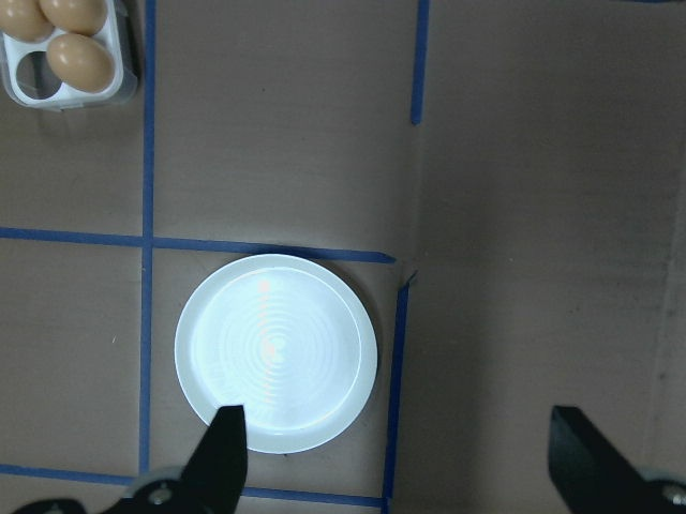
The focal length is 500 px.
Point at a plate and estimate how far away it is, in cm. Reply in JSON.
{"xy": [277, 353], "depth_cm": 46.2}
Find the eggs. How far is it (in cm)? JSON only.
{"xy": [79, 62], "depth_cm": 38.9}
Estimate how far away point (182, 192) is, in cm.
45.3
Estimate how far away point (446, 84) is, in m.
0.432
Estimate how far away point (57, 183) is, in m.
0.457
